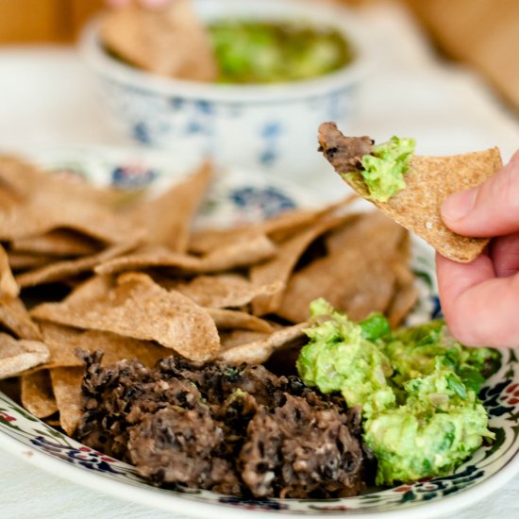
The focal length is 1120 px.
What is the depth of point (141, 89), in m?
0.51
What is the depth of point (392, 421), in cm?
31.1
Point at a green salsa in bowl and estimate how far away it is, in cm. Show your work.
Pixel: (276, 51)
Opposite edges: (214, 49), (352, 53)
Span in pixels = √((352 - 214)² + (53 - 49)²) = 138 px
Physical span ≈ 7.1 cm
Depth = focal length · physical span / span in pixels = 1120 · 7.1 / 138 = 57.6 cm
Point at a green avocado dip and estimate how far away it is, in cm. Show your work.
Pixel: (401, 390)
Opposite edges: (310, 310), (478, 446)
Span in pixels = √((478 - 310)² + (446 - 310)²) = 216 px
Physical span ≈ 6.2 cm
Depth = focal length · physical span / span in pixels = 1120 · 6.2 / 216 = 32.1 cm
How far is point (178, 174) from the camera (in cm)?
50.0
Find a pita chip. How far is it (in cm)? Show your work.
Pixel: (419, 189)
Opposite edges: (319, 142), (487, 240)
Span in pixels = √((487 - 319)² + (240 - 142)²) = 194 px
Physical span ≈ 5.8 cm
Depth = focal length · physical span / span in pixels = 1120 · 5.8 / 194 = 33.5 cm
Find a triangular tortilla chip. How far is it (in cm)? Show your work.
Pixel: (141, 316)
Opposite edges: (37, 307), (216, 329)
Span in pixels = √((216 - 37)² + (329 - 307)²) = 180 px
Physical span ≈ 5.7 cm
Depth = focal length · physical span / span in pixels = 1120 · 5.7 / 180 = 35.5 cm
